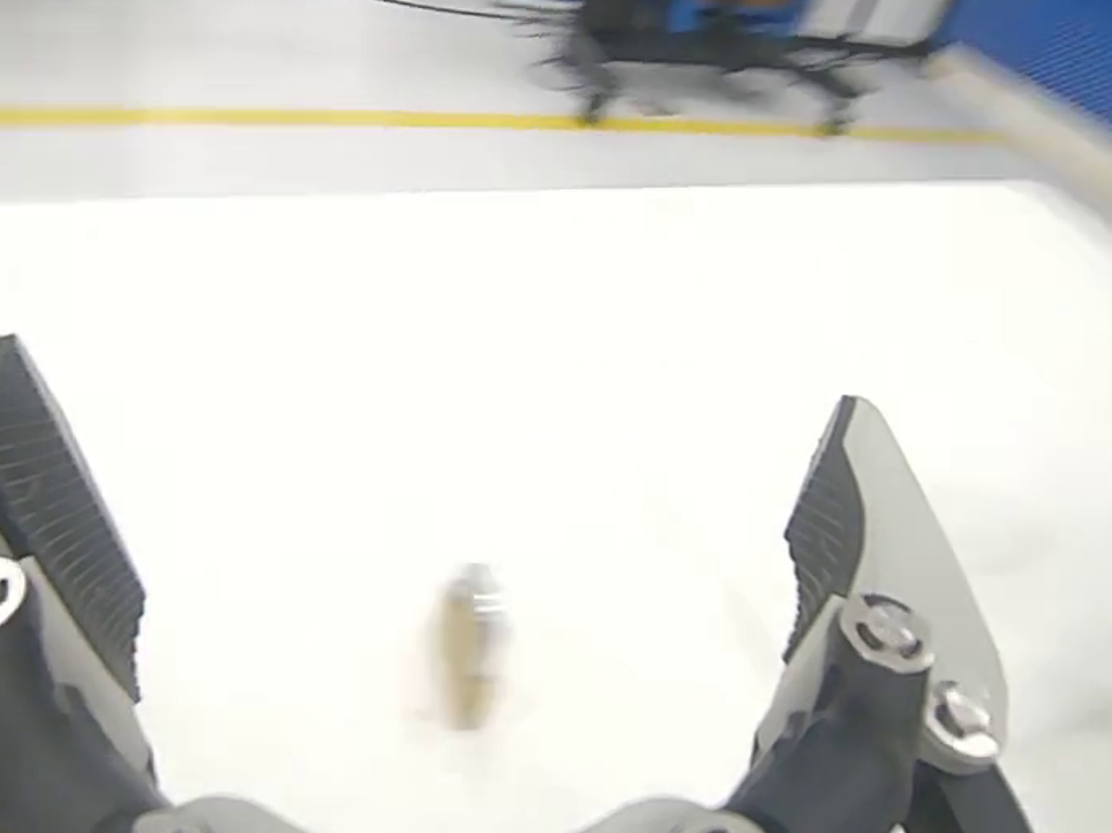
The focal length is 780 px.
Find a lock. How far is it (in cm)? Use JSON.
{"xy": [466, 649], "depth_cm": 28.0}
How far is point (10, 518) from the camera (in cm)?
9.2
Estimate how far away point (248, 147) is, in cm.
204.9
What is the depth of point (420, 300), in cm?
46.6
